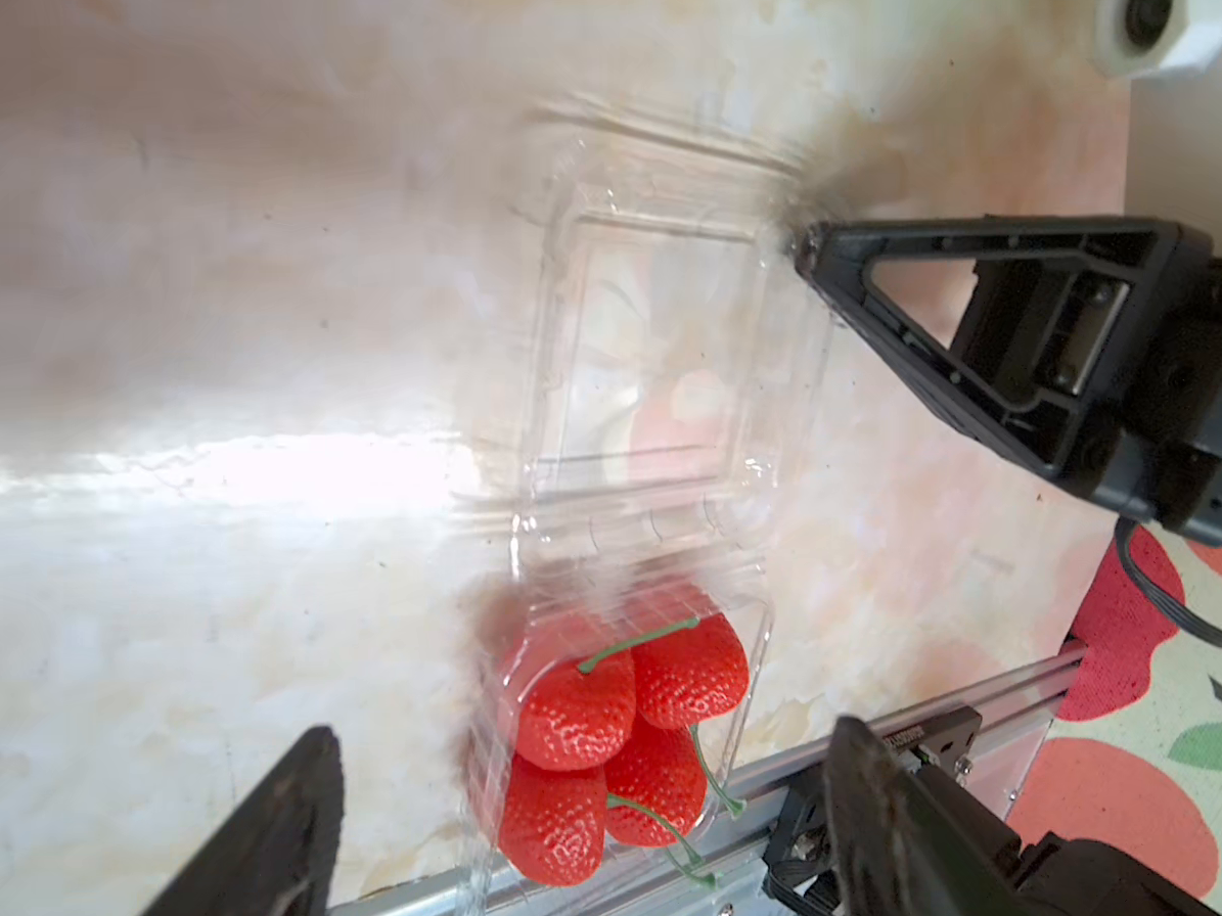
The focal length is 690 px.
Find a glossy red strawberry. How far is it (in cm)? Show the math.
Position in the image: (556, 805)
Edges: (545, 883), (559, 773)
Size in pixels = sqrt((559 - 545)^2 + (883 - 773)^2) = 111 px
True size ≈ 2.9 cm
Distance = focal length * true size / size in pixels = 690 * 2.9 / 111 = 18.0 cm
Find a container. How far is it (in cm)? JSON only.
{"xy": [679, 336], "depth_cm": 20.2}
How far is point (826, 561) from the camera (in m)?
0.294
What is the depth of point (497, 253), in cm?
16.1
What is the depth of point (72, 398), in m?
0.124
